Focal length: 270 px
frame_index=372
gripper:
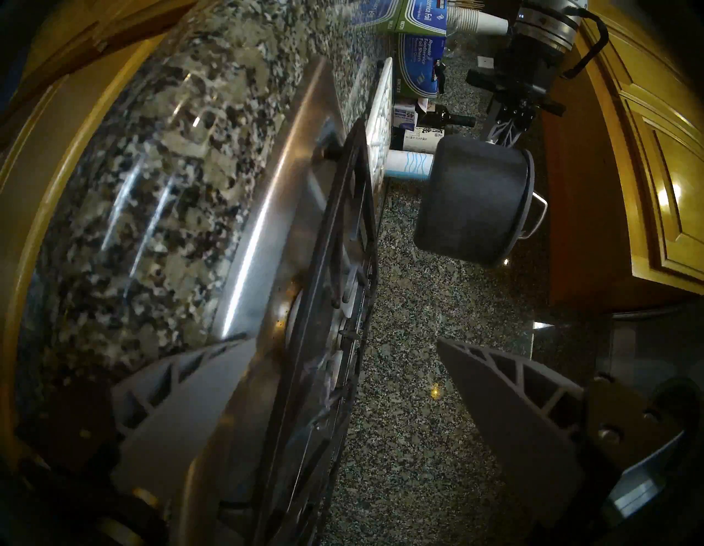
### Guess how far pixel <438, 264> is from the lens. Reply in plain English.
Approximately 26.7 inches.

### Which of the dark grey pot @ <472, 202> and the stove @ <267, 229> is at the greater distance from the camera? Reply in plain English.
Probably the dark grey pot.

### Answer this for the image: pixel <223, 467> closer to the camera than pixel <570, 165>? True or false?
True

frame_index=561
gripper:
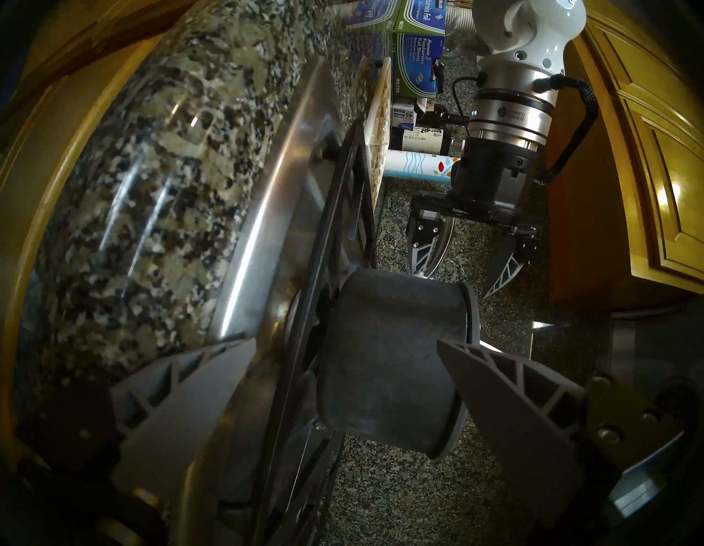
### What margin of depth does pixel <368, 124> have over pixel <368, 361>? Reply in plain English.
It's 5.0 inches deeper.

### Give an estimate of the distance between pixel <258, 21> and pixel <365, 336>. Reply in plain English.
Around 7.1 inches.

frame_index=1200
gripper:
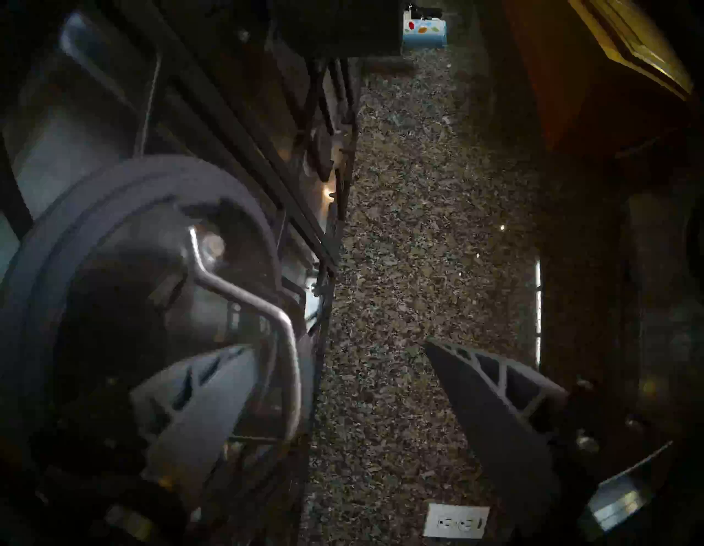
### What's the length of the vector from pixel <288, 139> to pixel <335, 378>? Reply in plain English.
I'd say 16.1 inches.

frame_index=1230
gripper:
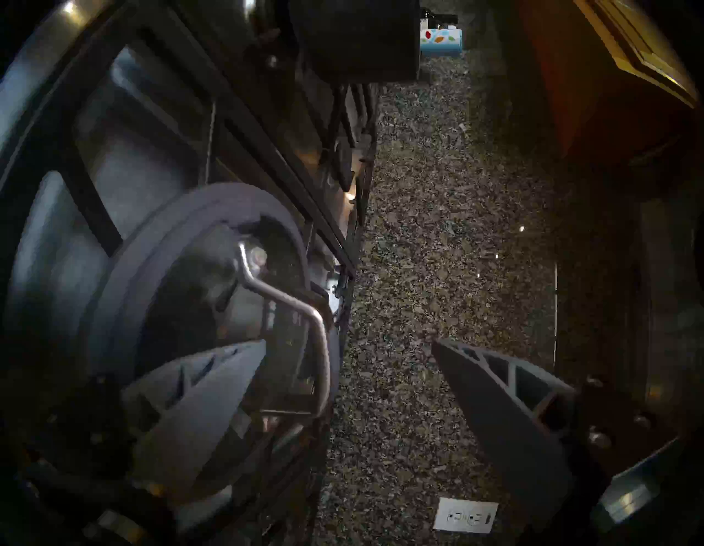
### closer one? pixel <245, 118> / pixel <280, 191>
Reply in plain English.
Pixel <245, 118> is nearer the lens.

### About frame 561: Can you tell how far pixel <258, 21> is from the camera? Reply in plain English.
Pixel <258, 21> sits about 4.0 inches away.

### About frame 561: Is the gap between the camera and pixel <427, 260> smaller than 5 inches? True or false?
False

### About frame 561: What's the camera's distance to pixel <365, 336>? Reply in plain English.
That's 6.9 inches.

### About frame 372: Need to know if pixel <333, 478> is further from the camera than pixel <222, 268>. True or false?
True

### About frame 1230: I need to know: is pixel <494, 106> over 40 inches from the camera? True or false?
False

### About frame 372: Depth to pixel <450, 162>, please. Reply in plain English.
Approximately 10.6 inches.

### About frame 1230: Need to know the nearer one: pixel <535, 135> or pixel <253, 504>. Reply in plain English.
Pixel <253, 504>, it seems.

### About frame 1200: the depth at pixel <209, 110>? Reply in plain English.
The depth is 5.4 inches.

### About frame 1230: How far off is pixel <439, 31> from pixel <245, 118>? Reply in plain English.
Roughly 26.0 inches in a straight line.

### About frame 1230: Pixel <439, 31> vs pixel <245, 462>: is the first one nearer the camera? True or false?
False

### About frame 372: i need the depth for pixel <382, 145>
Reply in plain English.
Roughly 15.6 inches from the viewpoint.

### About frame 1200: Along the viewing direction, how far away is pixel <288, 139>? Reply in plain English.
Pixel <288, 139> sits about 9.8 inches away.

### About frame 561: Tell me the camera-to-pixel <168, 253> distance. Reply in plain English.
Close to 3.4 inches.

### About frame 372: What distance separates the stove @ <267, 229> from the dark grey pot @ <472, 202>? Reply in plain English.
Roughly 8.7 inches.

